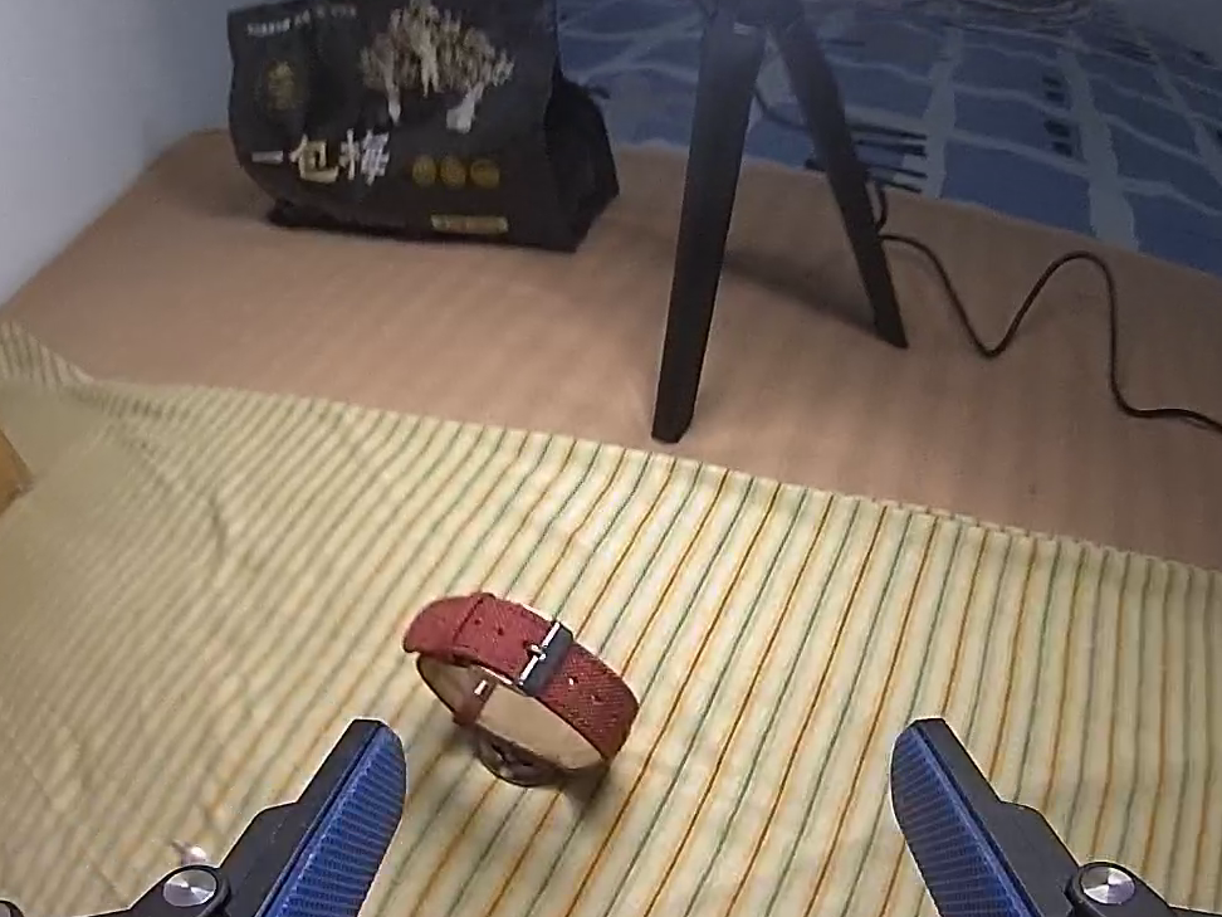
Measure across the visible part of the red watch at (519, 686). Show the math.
Actual size ≈ 6.2 cm
Endpoints: (434, 601), (599, 767)
Apparent size = sqrt((599 - 434)^2 + (767 - 601)^2) = 234 px
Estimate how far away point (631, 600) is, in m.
0.24
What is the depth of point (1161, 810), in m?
0.18
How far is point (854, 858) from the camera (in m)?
0.18
